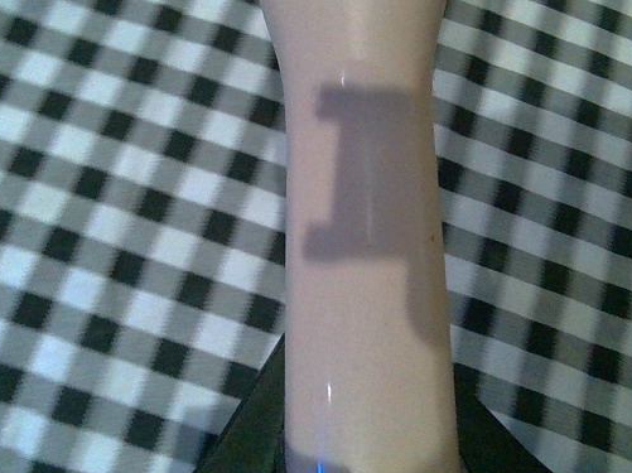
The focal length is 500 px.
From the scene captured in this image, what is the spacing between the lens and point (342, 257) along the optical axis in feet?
0.243

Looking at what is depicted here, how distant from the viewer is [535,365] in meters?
0.153

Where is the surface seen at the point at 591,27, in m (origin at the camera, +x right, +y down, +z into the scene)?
(0.100, -0.077, 0.183)

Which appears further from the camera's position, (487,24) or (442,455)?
(487,24)

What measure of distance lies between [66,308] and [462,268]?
119 millimetres

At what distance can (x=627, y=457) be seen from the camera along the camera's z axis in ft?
0.492

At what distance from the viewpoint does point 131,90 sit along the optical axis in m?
0.158

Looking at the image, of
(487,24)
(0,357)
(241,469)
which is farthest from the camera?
(487,24)

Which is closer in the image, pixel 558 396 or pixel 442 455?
pixel 442 455

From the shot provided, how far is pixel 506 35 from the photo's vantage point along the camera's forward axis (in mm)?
178

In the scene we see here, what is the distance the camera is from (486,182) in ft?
0.540

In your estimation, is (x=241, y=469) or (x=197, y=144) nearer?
(x=241, y=469)

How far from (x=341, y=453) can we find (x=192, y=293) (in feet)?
0.296

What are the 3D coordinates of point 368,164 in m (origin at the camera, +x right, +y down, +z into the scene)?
(0.008, -0.011, 0.077)

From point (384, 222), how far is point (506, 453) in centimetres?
3.6

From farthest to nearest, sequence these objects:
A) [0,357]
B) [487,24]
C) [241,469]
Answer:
[487,24] > [0,357] > [241,469]

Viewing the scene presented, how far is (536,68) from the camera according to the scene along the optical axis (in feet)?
0.579

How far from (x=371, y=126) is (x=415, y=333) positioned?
0.032 meters

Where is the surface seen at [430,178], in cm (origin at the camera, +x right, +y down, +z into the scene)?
(1.8, -0.9, 8.0)

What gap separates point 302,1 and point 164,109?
85 millimetres

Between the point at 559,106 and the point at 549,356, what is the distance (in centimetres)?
8.5

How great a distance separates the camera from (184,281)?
147 millimetres

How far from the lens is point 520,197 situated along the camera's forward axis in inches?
6.48
